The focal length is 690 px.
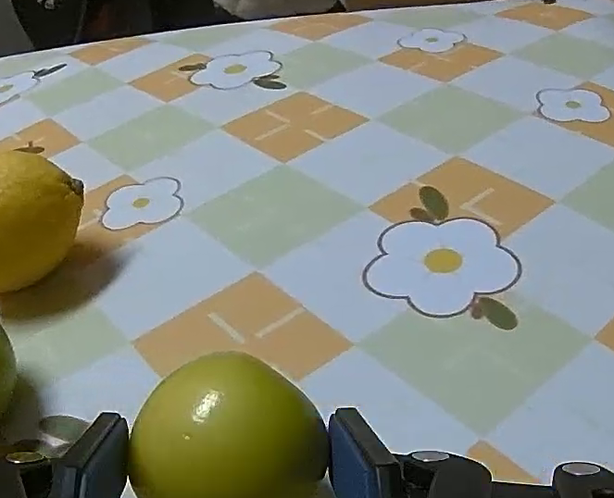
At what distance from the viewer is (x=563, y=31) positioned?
41.4 centimetres

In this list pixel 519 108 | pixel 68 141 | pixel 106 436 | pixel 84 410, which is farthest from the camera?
pixel 68 141

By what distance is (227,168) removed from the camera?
325mm

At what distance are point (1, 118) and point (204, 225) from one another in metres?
0.218

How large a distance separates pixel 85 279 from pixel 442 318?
0.469ft

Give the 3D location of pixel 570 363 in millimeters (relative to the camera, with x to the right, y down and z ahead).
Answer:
(85, 36, 207)

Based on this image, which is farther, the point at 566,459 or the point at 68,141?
the point at 68,141

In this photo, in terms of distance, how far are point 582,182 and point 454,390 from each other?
0.126m

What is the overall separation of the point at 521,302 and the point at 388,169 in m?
0.099

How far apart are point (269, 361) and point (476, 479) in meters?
0.138

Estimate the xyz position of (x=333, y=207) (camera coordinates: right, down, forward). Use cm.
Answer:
(1.1, -1.7, 28.9)

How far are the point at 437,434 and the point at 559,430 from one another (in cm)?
3.7

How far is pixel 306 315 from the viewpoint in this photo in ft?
0.791

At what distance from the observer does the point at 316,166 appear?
0.316 m

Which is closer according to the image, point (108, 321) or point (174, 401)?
point (174, 401)

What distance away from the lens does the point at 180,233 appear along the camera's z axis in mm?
289

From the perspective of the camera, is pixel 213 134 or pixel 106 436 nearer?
pixel 106 436

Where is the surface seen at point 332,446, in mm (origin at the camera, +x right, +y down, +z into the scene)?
(6, 39, 134)

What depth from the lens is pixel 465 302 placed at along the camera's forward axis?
23.6cm

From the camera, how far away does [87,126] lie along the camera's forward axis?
1.274 ft

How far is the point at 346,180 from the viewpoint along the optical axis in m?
0.304

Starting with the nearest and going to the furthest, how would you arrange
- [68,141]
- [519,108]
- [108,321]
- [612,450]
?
[612,450]
[108,321]
[519,108]
[68,141]

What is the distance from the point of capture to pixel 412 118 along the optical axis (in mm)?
341
